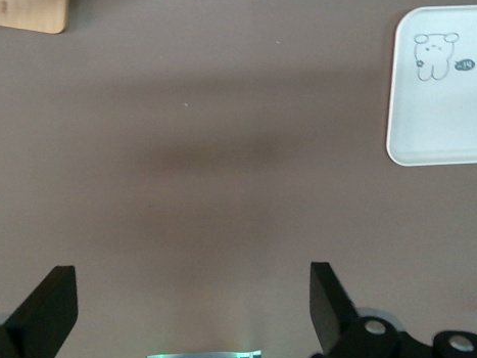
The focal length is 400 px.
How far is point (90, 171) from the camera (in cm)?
55.9
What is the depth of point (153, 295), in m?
0.625
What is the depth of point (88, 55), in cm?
51.2
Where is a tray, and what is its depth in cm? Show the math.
Location: (468, 66)
Edges: (465, 6), (465, 163)
Size in pixels = 163 - 6 = 157 px
True size ≈ 21.9 cm
Distance from the camera = focal length * true size / size in pixels = 400 * 21.9 / 157 = 55.8 cm
